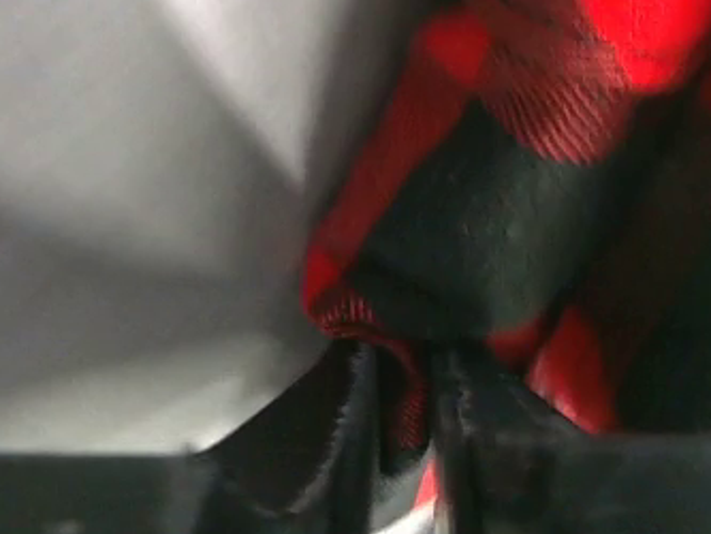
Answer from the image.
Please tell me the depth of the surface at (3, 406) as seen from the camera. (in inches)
4.0 inches

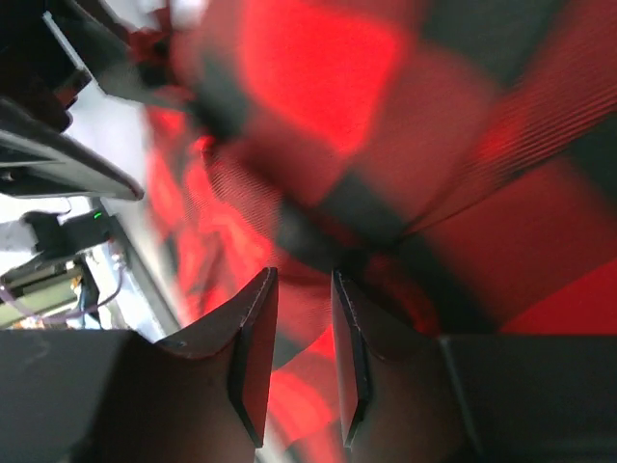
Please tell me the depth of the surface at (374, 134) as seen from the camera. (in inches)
4.1 inches

